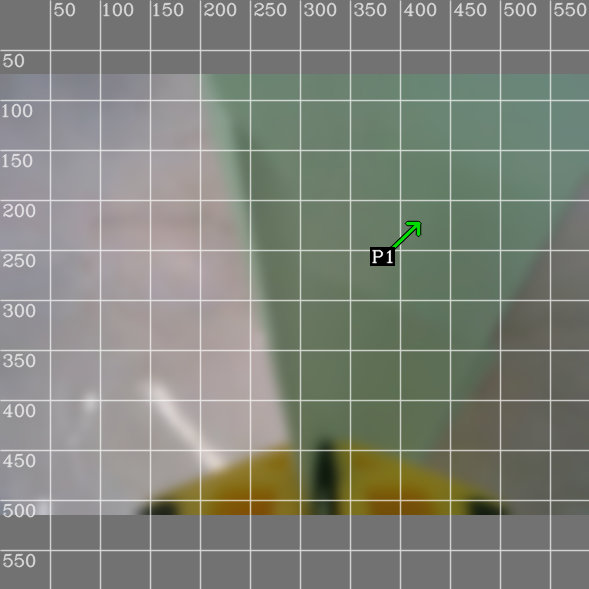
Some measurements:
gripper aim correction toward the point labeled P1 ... right by 23 mm and up by 51 mm
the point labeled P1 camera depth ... 91 mm
